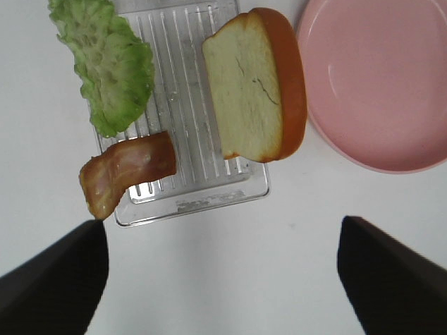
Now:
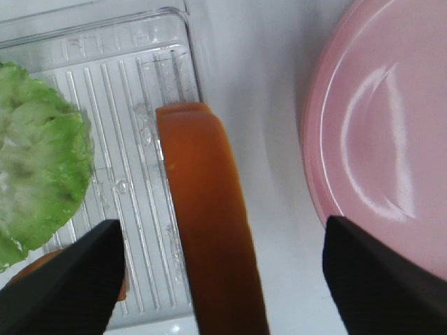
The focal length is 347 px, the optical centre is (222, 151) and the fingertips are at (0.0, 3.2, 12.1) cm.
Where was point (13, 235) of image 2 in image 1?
[108, 118]
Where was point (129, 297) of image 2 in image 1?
[177, 173]
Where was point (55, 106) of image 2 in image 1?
[130, 38]
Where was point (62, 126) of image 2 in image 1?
[135, 51]
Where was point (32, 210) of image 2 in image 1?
[117, 106]
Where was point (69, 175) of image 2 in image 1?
[139, 86]
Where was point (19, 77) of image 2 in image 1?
[112, 13]
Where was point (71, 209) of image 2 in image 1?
[139, 109]
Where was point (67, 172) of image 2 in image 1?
[137, 84]
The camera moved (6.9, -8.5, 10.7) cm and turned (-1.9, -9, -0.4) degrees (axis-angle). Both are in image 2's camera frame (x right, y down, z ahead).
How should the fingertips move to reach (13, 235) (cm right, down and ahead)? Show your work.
Same point in image 1: (108, 118)
Lens distortion: small
Corrected for the turn = (108, 118) rotated by (1.9, 9, 0.4) degrees = (166, 107)
Shift in x = 166 - 13 = 153 px
Pixels from centre = 166 - 222 = -56 px
Depth = (focal length * move right - pixels from centre * move ahead) / shift = (347 * 6.9 - (-56) * 10.7) / 153 = (2394.3 - (-599.2)) / 153 = 2993.5 / 153 = 19.6 cm
Right of the camera = (x - centre x) * depth / focal length = (13 - 222) * 19.6 / 347 = -11.8 cm
Down from the camera = (y - centre y) * depth / focal length = (235 - 151) * 19.6 / 347 = 4.7 cm
Offset = (right, down, depth) - fingertips = (-11.8, 4.7, 19.6) - (0.0, 3.2, 12.1) = (-11.8, 1.5, 7.5) cm
If I closed now, would that point be between the fingertips? no
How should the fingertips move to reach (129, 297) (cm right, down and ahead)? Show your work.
Same point in image 1: (177, 173)
Lens distortion: small
Corrected for the turn = (177, 173) rotated by (1.9, 9, 0.4) degrees = (232, 161)
Shift in y = 161 - 297 = -136 px
Pixels from centre = 161 - 151 = 10 px
Depth = (focal length * move down - pixels from centre * move ahead) / shift = (347 * (-8.5) - 10 * 10.7) / (-136) = (-2949.5 - 107) / (-136) = -3056.5 / (-136) = 22.5 cm
Right of the camera = (x - centre x) * depth / focal length = (129 - 222) * 22.5 / 347 = -6.0 cm
Down from the camera = (y - centre y) * depth / focal length = (297 - 151) * 22.5 / 347 = 9.5 cm
Offset = (right, down, depth) - fingertips = (-6.0, 9.5, 22.5) - (0.0, 3.2, 12.1) = (-6.0, 6.3, 10.4) cm
If I closed now, would that point be between the fingertips? no
